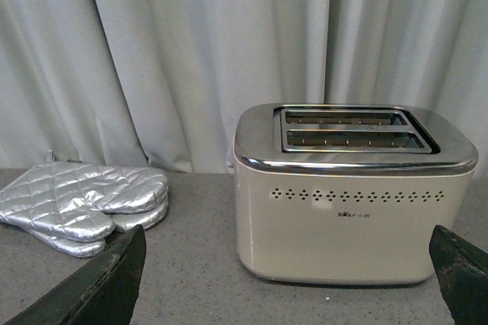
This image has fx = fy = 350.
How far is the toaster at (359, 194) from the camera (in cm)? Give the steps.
True span ≈ 22.9 cm
Edges: (236, 193), (463, 195)
Span in pixels = sqrt((463 - 236)^2 + (195 - 193)^2) = 227 px
Distance from the camera = focal length * true span / span in pixels = 350 * 22.9 / 227 = 35.3 cm
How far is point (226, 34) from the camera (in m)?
0.490
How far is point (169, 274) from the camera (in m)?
0.436
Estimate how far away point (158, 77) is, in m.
0.541
